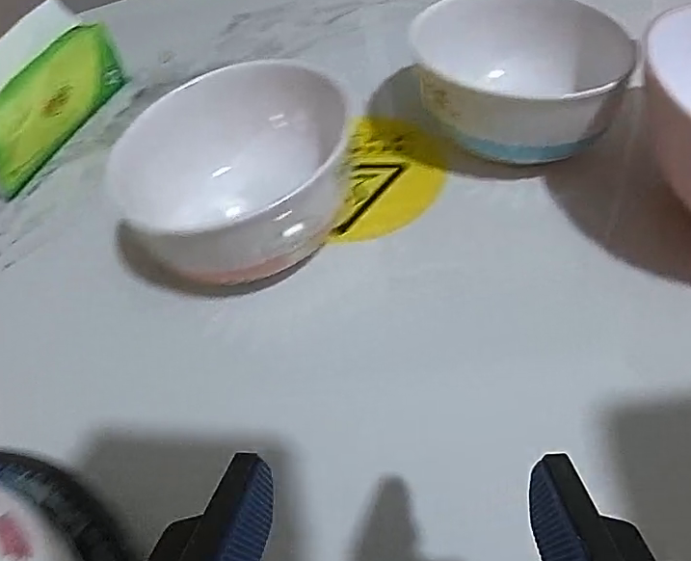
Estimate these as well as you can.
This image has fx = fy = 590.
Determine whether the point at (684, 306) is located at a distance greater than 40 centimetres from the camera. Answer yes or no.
no

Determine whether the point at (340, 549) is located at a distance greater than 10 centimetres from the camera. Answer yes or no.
yes

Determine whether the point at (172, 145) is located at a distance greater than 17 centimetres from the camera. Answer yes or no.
yes

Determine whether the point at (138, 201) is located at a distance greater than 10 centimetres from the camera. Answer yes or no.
yes

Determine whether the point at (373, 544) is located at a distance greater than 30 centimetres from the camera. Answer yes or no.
no

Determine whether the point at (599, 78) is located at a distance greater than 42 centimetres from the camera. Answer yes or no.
no

